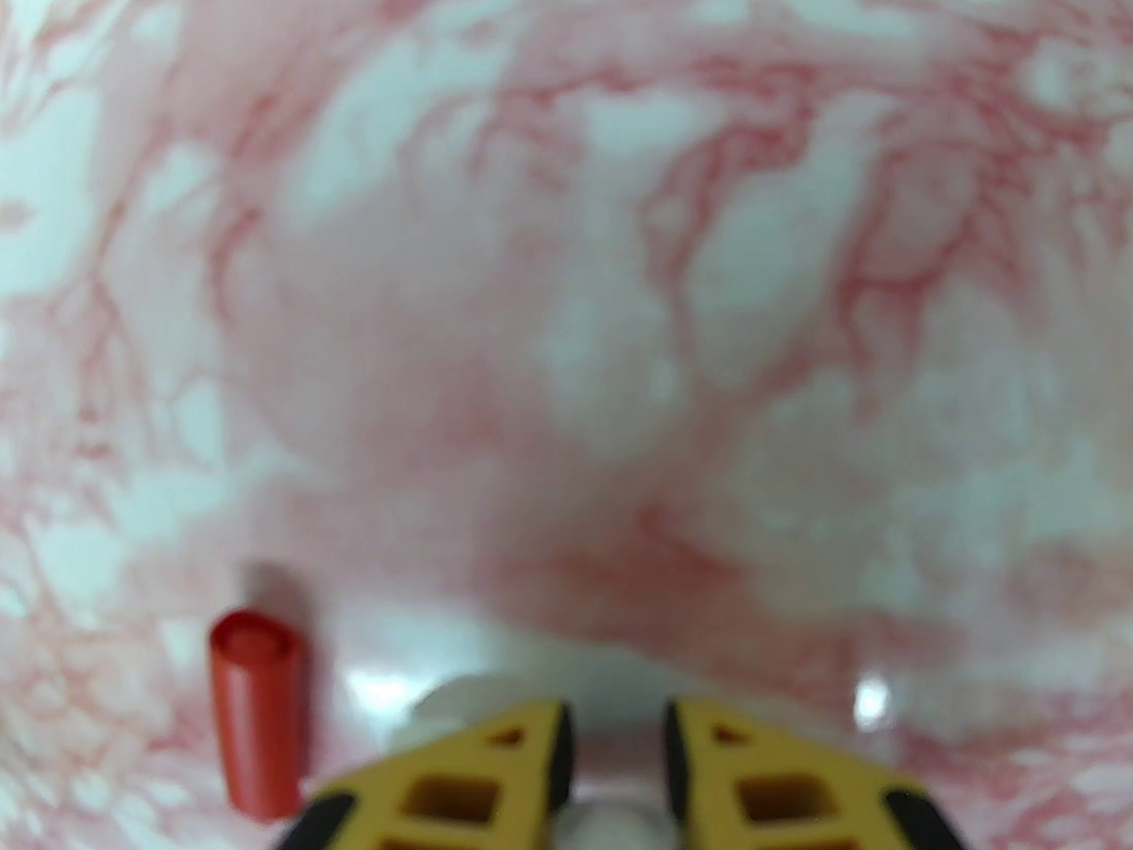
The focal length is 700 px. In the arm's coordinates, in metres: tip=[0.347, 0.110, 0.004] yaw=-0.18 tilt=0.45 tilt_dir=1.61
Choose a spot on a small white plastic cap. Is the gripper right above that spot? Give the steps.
Small white plastic cap: pixel (616, 848)
Spot straight below the gripper: (636, 737)
Gap right in the picture: about -0.001 m
Gap up in the picture: about -0.004 m
Picture right, in the arm's axes = (cos(yaw), sin(yaw)) = (cos(-0.18), sin(-0.18)) = (0.984, -0.179)
Picture up, in the arm's axes = (-sin(yaw), cos(yaw)) = (0.179, 0.984)
Move = gap right * picture right + gap up * picture up = -0.001 * (0.984, -0.179) + (-0.004) * (0.179, 0.984) = (-0.002, -0.004) m
Target = tip + move = (0.347, 0.110) + (-0.002, -0.004) = (0.345, 0.106) m
Length of the move = sqrt((-0.002)^2 + (-0.004)^2) = 0.004 m
Lined up (within 0.02 m)? 0.004 < 0.02, so yes
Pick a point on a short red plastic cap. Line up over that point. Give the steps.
Short red plastic cap: pixel (257, 714)
Spot straight below the gripper: (636, 737)
Gap right in the picture: about -0.060 m
Gap up in the picture: about -0.002 m
Picture right, in the arm's axes = (cos(yaw), sin(yaw)) = (cos(-0.18), sin(-0.18)) = (0.984, -0.179)
Picture up, in the arm's axes = (-sin(yaw), cos(yaw)) = (0.179, 0.984)
Move = gap right * picture right + gap up * picture up = -0.060 * (0.984, -0.179) + (-0.002) * (0.179, 0.984) = (-0.059, 0.009) m
Target = tip + move = (0.347, 0.110) + (-0.059, 0.009) = (0.288, 0.119) m
Length of the move = sqrt((-0.059)^2 + 0.009^2) = 0.060 m
Already lined up (within 0.02 m)? 0.060 >= 0.02, so no
